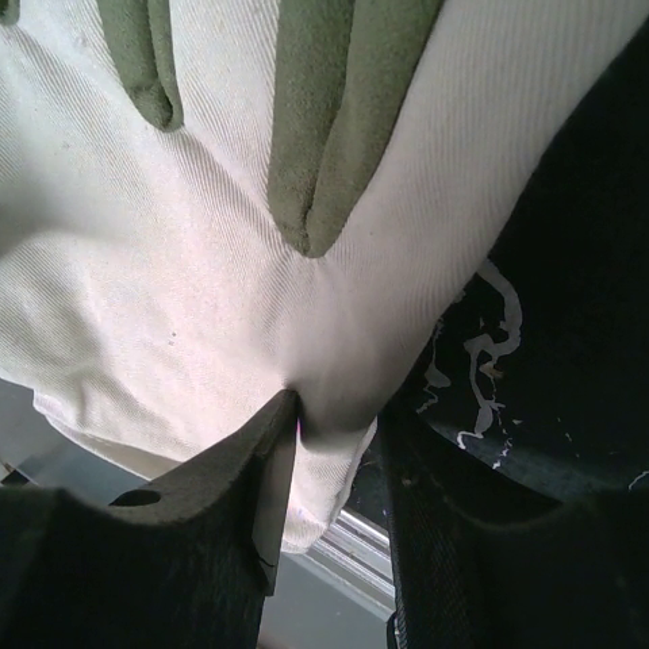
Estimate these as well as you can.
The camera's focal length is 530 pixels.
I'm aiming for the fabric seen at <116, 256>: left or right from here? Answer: left
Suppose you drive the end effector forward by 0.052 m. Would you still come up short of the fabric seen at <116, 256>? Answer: no
